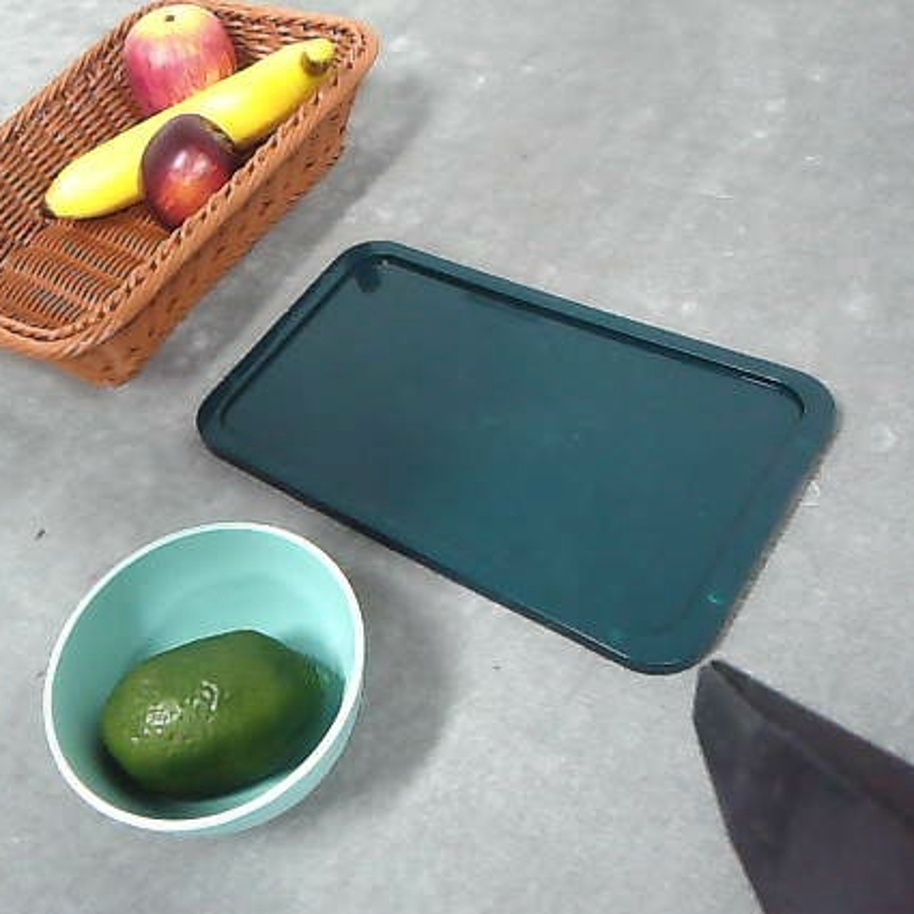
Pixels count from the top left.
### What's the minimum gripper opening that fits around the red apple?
approximately 2.6 inches

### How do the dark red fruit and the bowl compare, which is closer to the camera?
the bowl

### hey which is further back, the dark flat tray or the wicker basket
the wicker basket

